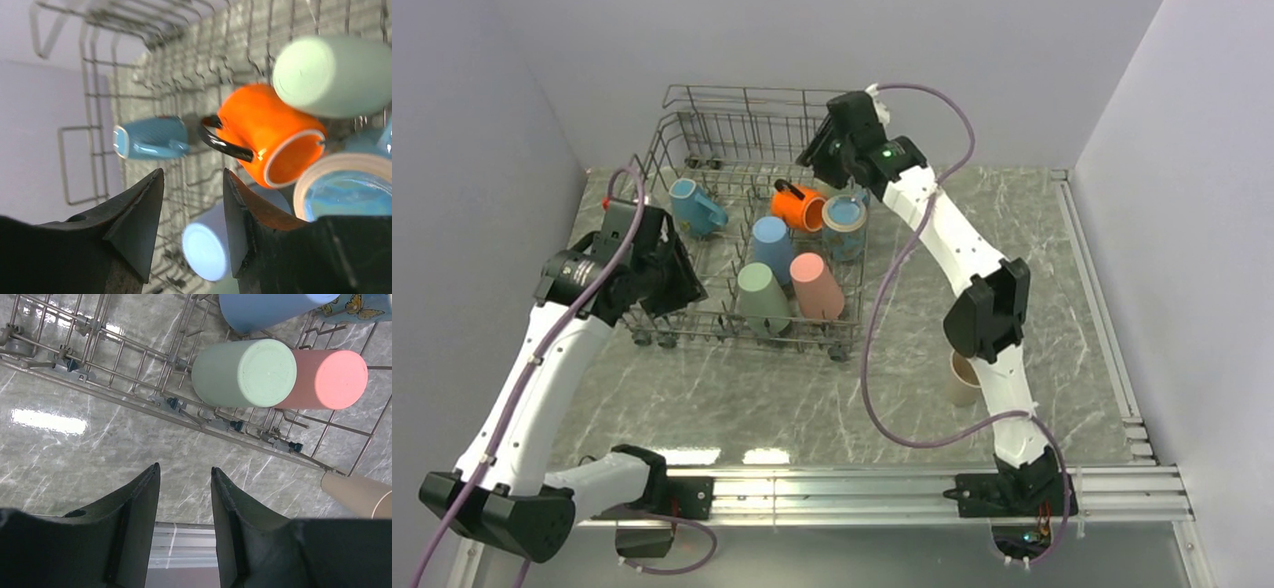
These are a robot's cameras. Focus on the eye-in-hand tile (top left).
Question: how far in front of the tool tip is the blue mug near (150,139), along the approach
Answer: The blue mug near (150,139) is 16.7 cm ahead.

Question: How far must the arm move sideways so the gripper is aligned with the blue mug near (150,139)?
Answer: Should be 7.5 cm left.

